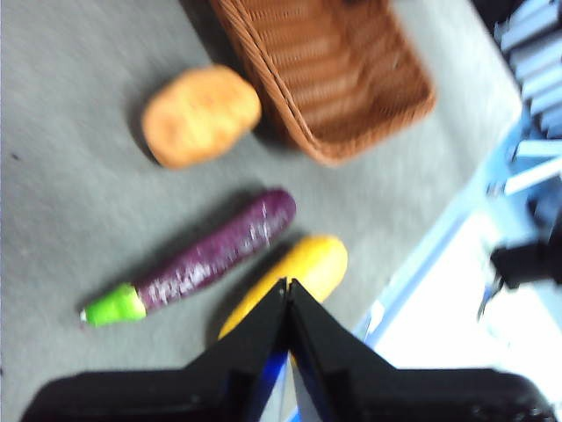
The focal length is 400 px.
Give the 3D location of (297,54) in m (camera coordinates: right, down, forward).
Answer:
(0.010, -0.162, 0.414)

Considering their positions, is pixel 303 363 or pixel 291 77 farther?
pixel 291 77

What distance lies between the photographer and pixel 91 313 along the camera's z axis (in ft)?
0.756

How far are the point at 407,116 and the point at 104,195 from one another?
0.273 metres

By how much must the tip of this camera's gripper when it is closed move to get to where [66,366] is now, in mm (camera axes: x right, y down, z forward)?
(-125, 61, 94)

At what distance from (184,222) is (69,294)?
0.088 meters

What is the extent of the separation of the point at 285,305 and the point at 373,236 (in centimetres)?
31.7

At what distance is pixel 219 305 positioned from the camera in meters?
0.292

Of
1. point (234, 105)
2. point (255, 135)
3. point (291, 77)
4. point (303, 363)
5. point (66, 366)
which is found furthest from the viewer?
point (291, 77)

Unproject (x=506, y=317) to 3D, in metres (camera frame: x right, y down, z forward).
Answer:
(0.279, 0.136, 0.512)

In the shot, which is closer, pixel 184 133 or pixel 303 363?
pixel 303 363

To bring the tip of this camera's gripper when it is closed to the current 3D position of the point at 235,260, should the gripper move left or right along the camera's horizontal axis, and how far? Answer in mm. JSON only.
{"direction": "left", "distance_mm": 36}

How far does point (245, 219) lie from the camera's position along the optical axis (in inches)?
11.30

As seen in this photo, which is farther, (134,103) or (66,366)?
(134,103)

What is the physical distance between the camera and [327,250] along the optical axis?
0.325 m

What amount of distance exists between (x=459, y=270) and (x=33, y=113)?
45.5 centimetres

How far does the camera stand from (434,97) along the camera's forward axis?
0.400m

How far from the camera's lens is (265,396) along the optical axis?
88 millimetres

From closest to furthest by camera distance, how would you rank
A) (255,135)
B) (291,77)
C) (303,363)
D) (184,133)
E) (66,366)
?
(303,363) < (66,366) < (184,133) < (255,135) < (291,77)

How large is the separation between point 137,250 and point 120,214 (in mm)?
26

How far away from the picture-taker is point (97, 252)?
0.254 meters

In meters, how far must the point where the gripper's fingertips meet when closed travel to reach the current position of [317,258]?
0.187

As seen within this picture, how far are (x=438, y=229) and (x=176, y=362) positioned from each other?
1.167 ft

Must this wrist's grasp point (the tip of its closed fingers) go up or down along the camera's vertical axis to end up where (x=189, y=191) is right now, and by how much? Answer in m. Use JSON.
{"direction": "up", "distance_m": 0.042}

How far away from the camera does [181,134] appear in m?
0.262

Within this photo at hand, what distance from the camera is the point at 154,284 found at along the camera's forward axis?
24.1cm

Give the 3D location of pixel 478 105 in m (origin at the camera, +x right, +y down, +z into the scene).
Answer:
(0.317, -0.177, 0.667)
